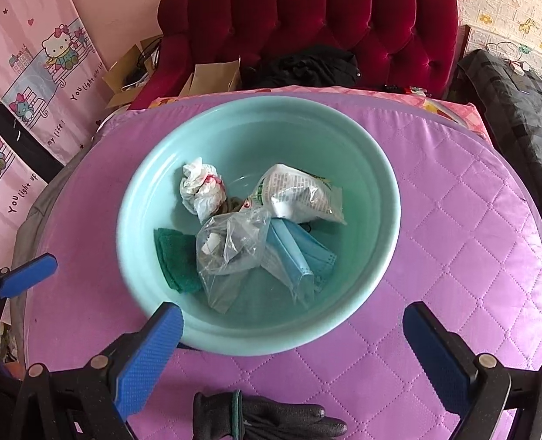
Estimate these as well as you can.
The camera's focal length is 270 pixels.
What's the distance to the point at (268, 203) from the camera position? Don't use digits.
twenty-five centimetres
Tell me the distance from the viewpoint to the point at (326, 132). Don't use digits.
twenty-eight centimetres
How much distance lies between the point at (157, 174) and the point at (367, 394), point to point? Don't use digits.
thirty-two centimetres
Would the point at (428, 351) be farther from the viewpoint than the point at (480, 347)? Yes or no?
no
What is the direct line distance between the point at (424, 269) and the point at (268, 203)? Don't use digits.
eighteen centimetres
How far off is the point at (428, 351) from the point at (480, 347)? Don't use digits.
twenty-two centimetres
